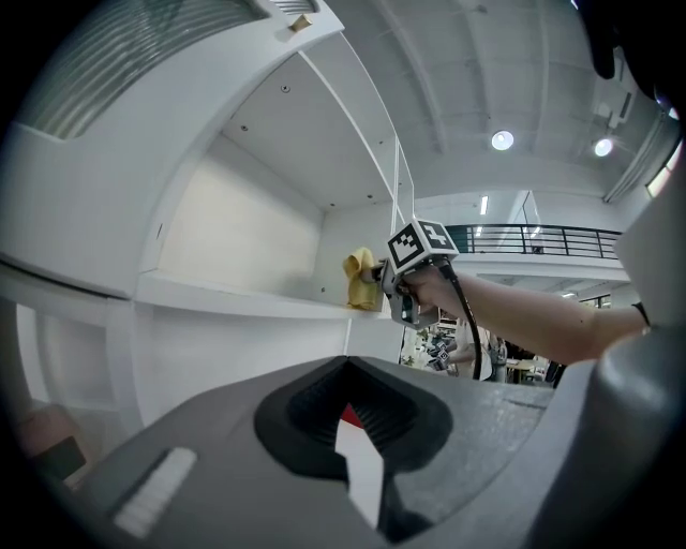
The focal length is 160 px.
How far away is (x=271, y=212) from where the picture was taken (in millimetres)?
371

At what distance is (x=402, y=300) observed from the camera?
251 millimetres

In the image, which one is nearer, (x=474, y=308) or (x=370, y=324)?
(x=474, y=308)

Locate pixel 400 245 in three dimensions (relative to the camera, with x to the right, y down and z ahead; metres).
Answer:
(0.083, -0.047, 0.232)

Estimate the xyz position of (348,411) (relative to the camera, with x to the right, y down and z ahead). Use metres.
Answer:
(0.019, 0.574, 0.571)

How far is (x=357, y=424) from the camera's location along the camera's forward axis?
541 mm

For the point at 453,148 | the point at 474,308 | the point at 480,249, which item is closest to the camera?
the point at 474,308

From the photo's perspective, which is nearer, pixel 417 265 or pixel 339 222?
pixel 417 265

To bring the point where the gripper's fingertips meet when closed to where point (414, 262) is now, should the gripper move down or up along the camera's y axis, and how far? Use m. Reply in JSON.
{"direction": "up", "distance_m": 0.073}

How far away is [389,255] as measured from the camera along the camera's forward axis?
24.8 cm

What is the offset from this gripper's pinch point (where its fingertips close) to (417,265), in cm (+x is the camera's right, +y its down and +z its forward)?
(9.4, -6.9, 10.5)

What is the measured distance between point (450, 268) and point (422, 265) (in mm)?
39

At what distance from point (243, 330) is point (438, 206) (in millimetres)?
5097

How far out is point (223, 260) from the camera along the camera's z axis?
0.931 ft

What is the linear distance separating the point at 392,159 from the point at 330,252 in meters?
0.37

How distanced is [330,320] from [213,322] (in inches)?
16.60

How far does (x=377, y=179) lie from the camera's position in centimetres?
34.8

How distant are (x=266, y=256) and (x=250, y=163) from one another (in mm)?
229

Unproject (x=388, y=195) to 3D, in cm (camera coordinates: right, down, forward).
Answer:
(11.7, -21.6, 39.8)

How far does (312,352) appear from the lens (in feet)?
1.80

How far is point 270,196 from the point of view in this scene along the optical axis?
1.187ft

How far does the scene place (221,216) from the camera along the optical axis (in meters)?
0.27

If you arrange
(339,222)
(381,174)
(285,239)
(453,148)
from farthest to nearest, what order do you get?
1. (453,148)
2. (339,222)
3. (285,239)
4. (381,174)

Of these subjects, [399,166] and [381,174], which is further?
[399,166]

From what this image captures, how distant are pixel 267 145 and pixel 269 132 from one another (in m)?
0.04

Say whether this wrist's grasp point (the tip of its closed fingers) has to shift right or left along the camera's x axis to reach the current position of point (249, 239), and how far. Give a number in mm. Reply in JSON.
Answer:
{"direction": "left", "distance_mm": 222}

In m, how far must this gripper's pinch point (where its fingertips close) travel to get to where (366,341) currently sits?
0.62
